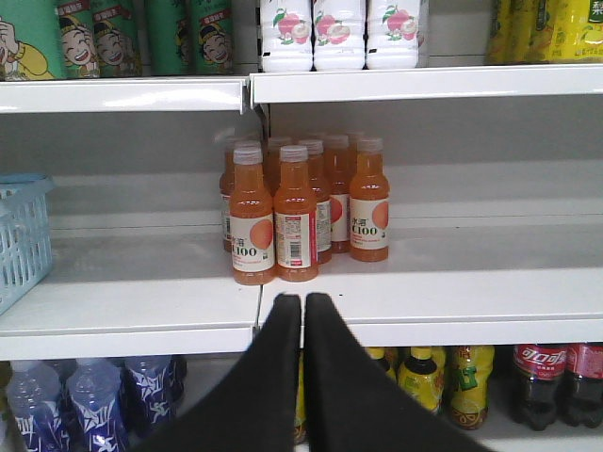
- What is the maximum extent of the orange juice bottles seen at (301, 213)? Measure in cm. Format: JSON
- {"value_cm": 20}
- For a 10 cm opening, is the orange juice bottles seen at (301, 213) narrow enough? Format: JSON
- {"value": true}
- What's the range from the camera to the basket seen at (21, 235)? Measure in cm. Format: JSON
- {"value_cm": 64}
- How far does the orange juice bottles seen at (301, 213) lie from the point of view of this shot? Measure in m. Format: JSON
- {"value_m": 0.65}
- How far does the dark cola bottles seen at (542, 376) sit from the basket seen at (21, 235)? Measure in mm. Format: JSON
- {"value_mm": 807}
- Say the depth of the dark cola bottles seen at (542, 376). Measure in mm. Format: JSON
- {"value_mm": 751}
